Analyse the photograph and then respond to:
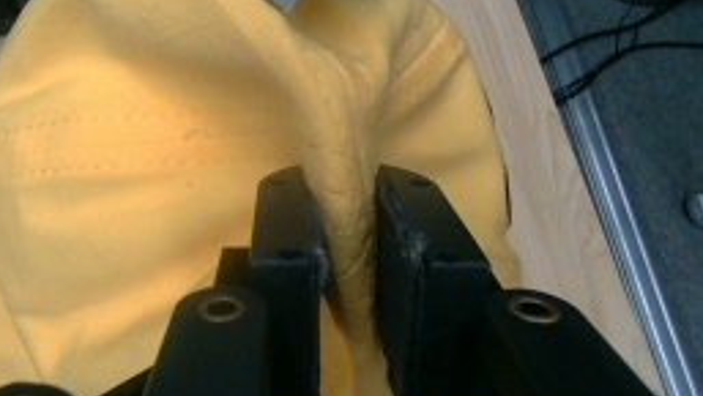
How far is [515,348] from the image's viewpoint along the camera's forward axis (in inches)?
2.67

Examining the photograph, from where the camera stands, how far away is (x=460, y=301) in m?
0.079

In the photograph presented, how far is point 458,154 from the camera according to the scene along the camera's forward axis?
163 mm

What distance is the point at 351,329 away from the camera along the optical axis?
0.348 feet

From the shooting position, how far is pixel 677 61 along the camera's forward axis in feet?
5.149

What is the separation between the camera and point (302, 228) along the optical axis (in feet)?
0.280

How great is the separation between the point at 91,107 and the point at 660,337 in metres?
1.386

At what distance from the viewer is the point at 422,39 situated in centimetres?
14.6

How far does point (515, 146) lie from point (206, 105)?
0.413 metres

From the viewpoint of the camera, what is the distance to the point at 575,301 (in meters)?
0.478

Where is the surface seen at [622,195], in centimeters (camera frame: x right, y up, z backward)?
(58.7, 0.7, -137.5)

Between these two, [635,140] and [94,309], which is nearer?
[94,309]

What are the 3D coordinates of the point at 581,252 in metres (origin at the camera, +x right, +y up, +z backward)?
(0.179, -0.043, -0.494)

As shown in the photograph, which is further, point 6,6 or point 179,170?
point 6,6

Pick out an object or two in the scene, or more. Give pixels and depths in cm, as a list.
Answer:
- yellow hat (118, 167): 12.4 cm

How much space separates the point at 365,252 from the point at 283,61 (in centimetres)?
3.5

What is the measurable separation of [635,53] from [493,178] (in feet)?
5.067

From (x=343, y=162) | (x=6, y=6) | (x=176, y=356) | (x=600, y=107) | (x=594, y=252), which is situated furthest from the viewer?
(x=600, y=107)
